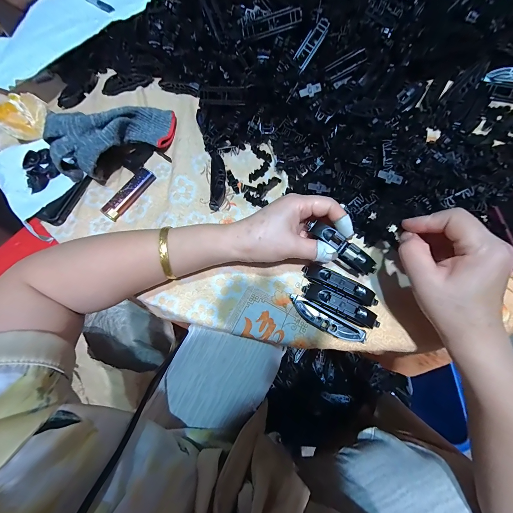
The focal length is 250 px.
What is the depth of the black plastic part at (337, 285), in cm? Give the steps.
Opposite edges: (303, 268), (377, 301)
Actual size ≈ 8.6 cm
Size in the image = √((377 - 303)² + (301 - 268)²) = 81 px
Depth = focal length · actual size / size in the image = 250 · 8.6 / 81 = 26.5 cm
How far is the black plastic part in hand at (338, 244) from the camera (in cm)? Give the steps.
Opposite edges: (309, 223), (373, 272)
Actual size ≈ 8.0 cm
Size in the image = √((373 - 309)² + (272 - 223)²) = 81 px
Depth = focal length · actual size / size in the image = 250 · 8.0 / 81 = 24.7 cm
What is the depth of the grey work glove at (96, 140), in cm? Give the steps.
Opposite edges: (43, 136), (175, 129)
Actual size ≈ 17.7 cm
Size in the image = √((175 - 43)² + (136 - 129)²) = 132 px
Depth = focal length · actual size / size in the image = 250 · 17.7 / 132 = 33.5 cm
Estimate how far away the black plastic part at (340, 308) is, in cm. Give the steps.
Opposite edges: (304, 287), (378, 325)
Actual size ≈ 8.5 cm
Size in the image = √((378 - 304)² + (325 - 287)²) = 83 px
Depth = focal length · actual size / size in the image = 250 · 8.5 / 83 = 25.6 cm
